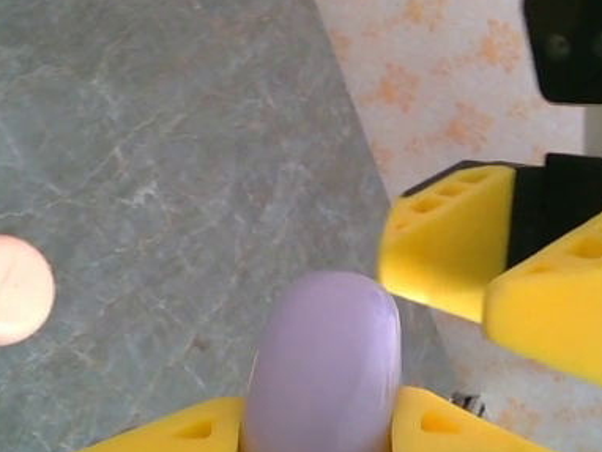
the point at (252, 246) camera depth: 465 mm
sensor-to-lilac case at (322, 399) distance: 76 mm
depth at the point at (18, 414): 287 mm
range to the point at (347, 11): 716 mm
